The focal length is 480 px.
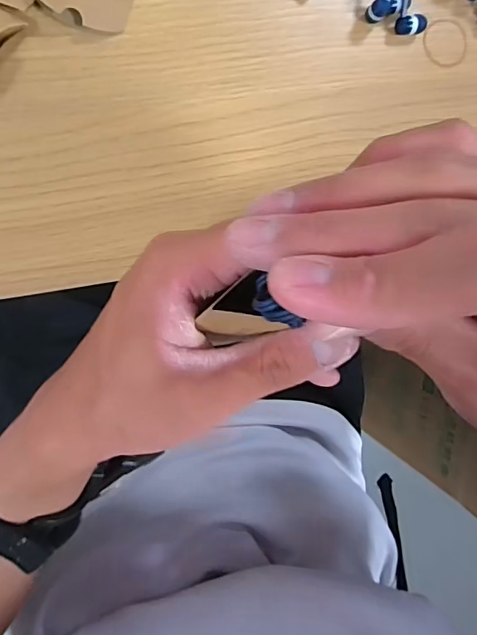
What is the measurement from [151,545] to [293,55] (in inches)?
13.83

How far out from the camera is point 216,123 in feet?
0.930

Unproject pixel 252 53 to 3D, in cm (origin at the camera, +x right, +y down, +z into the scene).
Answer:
(0.9, -16.7, 28.1)

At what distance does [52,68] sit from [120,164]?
68mm

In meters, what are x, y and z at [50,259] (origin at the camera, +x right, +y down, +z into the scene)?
(-0.111, -0.036, 0.271)

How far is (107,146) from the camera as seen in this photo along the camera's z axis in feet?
0.894

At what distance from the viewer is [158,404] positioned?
0.175 m

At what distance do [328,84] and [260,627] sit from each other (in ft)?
1.135

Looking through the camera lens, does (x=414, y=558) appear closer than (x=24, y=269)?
No

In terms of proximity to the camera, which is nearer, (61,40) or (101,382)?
(101,382)

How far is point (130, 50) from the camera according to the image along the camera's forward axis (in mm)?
268

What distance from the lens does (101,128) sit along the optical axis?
0.270 meters

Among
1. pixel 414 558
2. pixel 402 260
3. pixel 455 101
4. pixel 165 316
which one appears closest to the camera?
pixel 402 260

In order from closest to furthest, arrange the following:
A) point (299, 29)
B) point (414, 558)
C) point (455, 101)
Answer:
1. point (299, 29)
2. point (455, 101)
3. point (414, 558)

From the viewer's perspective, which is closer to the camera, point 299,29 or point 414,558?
point 299,29

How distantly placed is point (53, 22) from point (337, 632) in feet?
1.304

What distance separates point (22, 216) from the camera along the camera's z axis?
0.265 meters

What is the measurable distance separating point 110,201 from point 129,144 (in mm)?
37

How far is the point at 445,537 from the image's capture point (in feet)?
1.607

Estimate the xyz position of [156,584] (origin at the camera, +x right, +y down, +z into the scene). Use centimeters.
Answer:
(-5.9, 18.2, 35.5)

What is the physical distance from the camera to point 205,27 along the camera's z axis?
0.275 m

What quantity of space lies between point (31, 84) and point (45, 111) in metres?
0.018

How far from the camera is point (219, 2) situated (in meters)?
0.274
